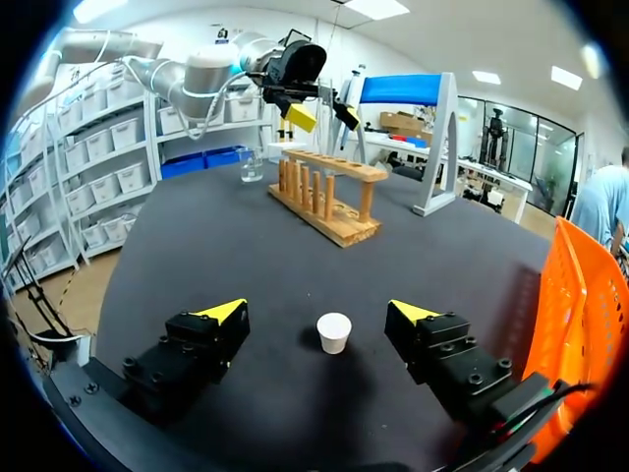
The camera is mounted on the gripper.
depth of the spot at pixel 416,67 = 308 cm
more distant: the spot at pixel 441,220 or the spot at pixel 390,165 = the spot at pixel 390,165
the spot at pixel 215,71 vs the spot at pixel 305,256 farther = the spot at pixel 215,71
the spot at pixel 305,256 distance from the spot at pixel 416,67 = 501 cm
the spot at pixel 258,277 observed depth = 20 cm
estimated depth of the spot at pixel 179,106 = 32 cm
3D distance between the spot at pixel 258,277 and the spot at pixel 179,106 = 42 cm
